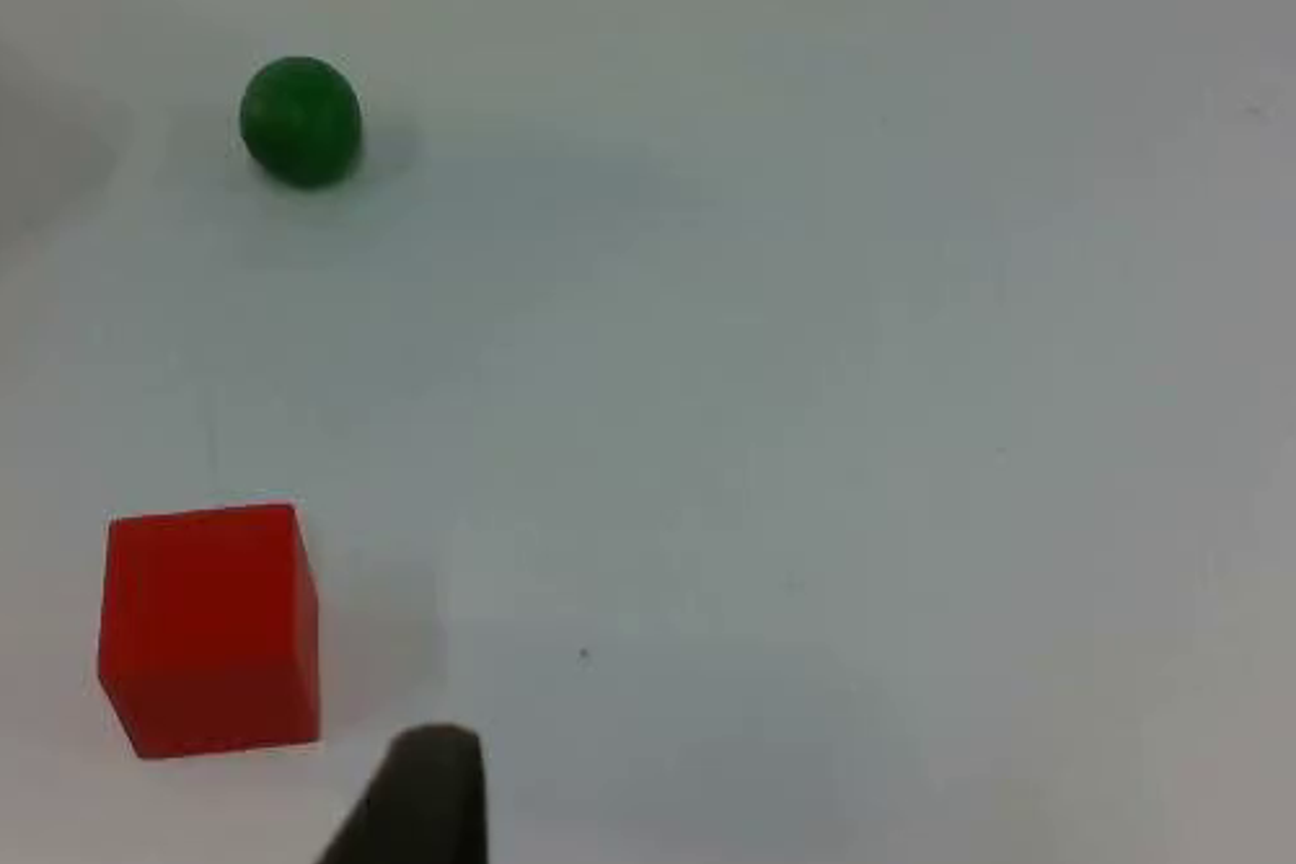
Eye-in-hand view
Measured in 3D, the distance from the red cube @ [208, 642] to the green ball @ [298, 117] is 22.5 centimeters.
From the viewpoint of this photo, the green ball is 55.3 centimeters away.
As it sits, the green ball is 3.9 centimeters tall.
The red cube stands 5.1 centimeters high.
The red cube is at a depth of 39.6 centimeters.
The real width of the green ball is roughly 4.2 centimeters.
